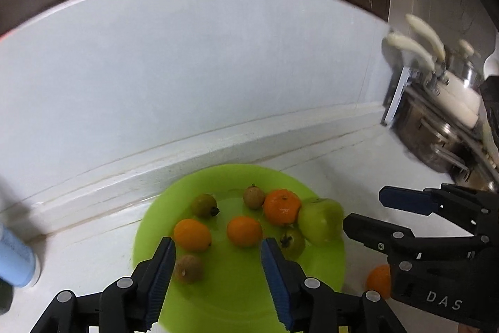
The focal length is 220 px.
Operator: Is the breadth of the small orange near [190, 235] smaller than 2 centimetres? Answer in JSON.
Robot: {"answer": false}
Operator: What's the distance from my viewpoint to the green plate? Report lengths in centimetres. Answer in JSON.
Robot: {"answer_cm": 17.0}
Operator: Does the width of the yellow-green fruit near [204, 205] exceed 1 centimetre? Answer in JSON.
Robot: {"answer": true}
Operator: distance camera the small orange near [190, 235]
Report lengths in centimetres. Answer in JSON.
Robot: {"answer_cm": 19.9}
